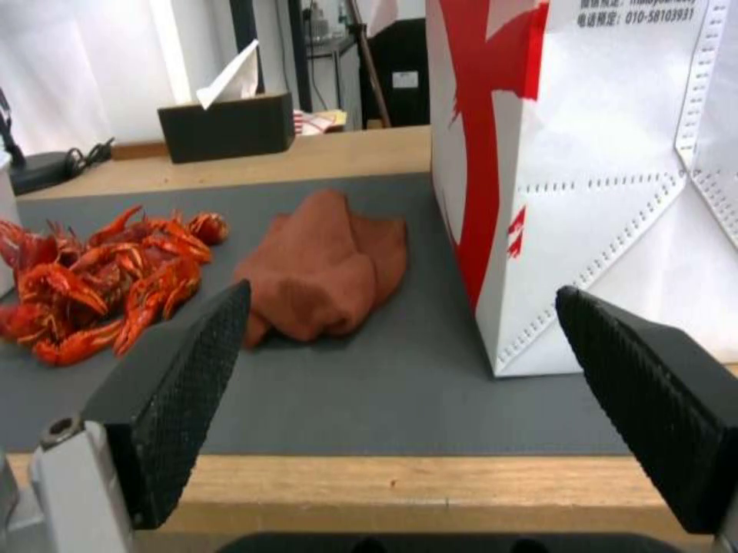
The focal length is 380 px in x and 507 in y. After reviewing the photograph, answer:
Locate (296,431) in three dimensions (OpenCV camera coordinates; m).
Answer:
(-0.046, 0.072, 0.236)

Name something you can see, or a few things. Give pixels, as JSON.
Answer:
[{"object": "towel", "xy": [324, 261]}]

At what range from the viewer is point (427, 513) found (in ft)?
0.649

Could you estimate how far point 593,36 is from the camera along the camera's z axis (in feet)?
0.587

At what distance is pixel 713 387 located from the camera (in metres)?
0.077

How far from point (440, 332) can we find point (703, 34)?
19.6 cm

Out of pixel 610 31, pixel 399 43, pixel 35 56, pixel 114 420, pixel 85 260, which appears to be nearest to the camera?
pixel 114 420

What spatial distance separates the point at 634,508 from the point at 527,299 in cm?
9.5

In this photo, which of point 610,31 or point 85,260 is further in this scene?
point 85,260

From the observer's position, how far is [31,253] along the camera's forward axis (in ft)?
1.033

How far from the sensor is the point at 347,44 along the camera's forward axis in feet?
6.794

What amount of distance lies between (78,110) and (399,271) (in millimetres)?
871

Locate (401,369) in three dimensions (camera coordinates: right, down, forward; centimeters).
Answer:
(2.2, 4.8, 26.6)

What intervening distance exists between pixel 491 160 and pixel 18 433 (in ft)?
1.120

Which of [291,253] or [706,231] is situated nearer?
[706,231]

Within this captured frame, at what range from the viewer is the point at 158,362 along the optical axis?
0.279ft

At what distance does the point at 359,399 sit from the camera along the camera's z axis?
25.0 centimetres

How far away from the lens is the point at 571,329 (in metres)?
0.118
